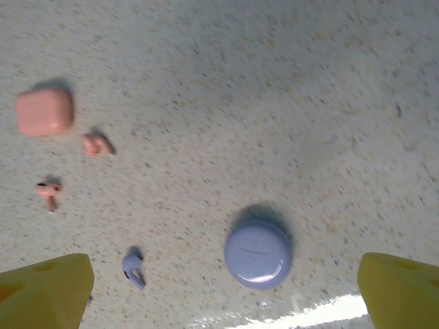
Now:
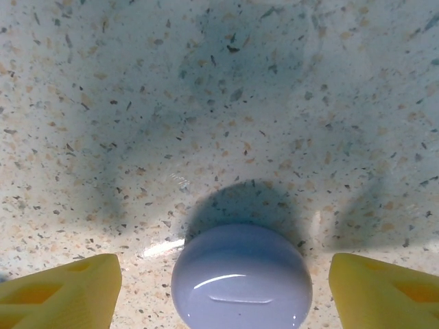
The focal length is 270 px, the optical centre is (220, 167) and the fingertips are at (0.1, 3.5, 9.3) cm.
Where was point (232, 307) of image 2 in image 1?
[251, 255]
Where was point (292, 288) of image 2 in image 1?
[279, 246]
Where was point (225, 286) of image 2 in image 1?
[247, 241]
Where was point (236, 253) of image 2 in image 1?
[253, 224]
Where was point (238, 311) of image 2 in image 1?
[254, 257]
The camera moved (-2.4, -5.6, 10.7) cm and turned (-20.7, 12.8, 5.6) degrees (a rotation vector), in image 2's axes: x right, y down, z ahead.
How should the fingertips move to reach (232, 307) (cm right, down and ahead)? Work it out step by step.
In image 1: (251, 255)
Lens distortion: small
Without the rotation = (251, 255) rotated by (20.7, -12.8, -5.6) degrees = (193, 154)
Parallax in y = 154 - 307 = -153 px
Pixels from centre = 154 - 167 = -13 px
Depth = (focal length * move down - pixels from centre * move ahead) / parallax = (270 * (-5.6) - (-13) * 10.7) / (-153) = (-1512 - (-139.1)) / (-153) = -1372.9 / (-153) = 9.0 cm
Right of the camera = (x - centre x) * depth / focal length = (232 - 220) * 9.0 / 270 = 0.4 cm
Down from the camera = (y - centre y) * depth / focal length = (307 - 167) * 9.0 / 270 = 4.7 cm
Offset = (right, down, depth) - fingertips = (0.4, 4.7, 9.0) - (0.1, 3.5, 9.3) = (0.3, 1.2, -0.3) cm
Between the fingers? yes
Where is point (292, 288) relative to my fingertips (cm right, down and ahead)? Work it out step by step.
In image 1: (279, 246)
Lens distortion: small
Without the rotation = (279, 246) rotated by (20.7, -12.8, -5.6) degrees = (219, 143)
Parallax in y = 143 - 288 = -145 px
Pixels from centre = 143 - 167 = -24 px
Depth = (focal length * move down - pixels from centre * move ahead) / parallax = (270 * (-5.6) - (-24) * 10.7) / (-145) = (-1512 - (-256.8)) / (-145) = -1255.2 / (-145) = 8.7 cm
Right of the camera = (x - centre x) * depth / focal length = (292 - 220) * 8.7 / 270 = 2.3 cm
Down from the camera = (y - centre y) * depth / focal length = (288 - 167) * 8.7 / 270 = 3.9 cm
Offset = (right, down, depth) - fingertips = (2.3, 3.9, 8.7) - (0.1, 3.5, 9.3) = (2.2, 0.4, -0.6) cm
Between the fingers? maybe
